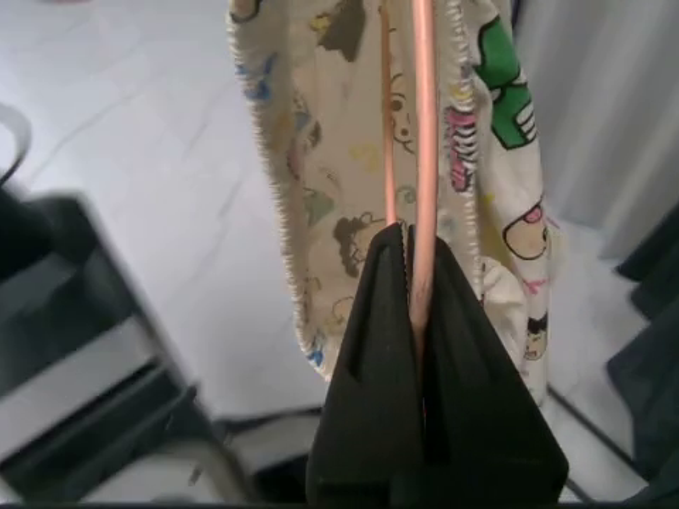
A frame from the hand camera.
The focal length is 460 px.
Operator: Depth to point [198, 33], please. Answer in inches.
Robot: 89.1 in.
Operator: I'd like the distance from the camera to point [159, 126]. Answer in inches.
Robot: 71.6 in, roughly.
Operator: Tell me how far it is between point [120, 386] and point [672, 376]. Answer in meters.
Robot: Around 0.735 m.
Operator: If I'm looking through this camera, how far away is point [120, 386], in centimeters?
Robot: It's 38.2 cm away.
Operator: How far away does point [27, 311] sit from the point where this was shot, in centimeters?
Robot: That's 43.2 cm.
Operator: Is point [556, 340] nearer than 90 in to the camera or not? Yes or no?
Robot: yes
